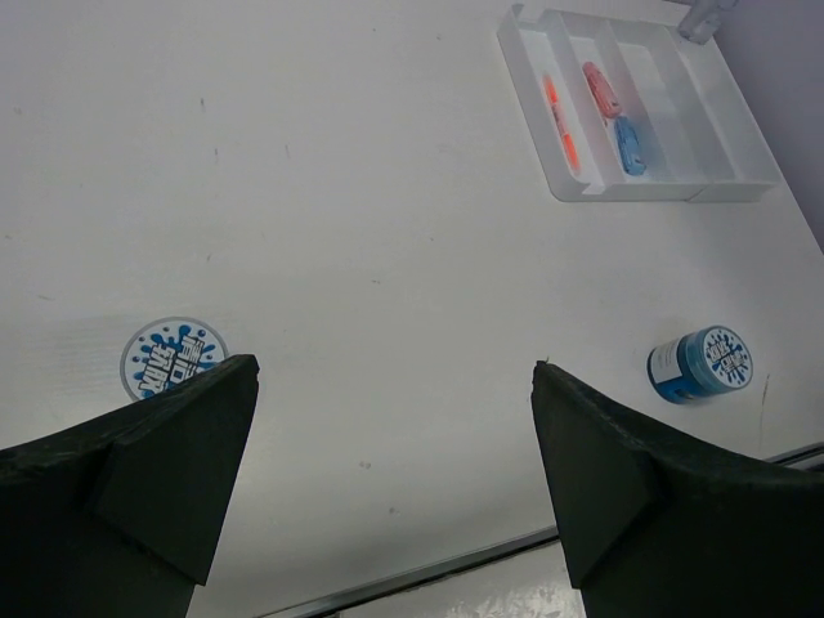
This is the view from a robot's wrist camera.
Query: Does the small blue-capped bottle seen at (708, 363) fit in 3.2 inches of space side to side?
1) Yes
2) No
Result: 1) Yes
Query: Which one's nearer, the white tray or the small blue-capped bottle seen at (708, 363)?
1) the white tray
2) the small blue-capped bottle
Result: 2) the small blue-capped bottle
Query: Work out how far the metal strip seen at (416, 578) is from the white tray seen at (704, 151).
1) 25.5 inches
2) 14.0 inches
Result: 1) 25.5 inches
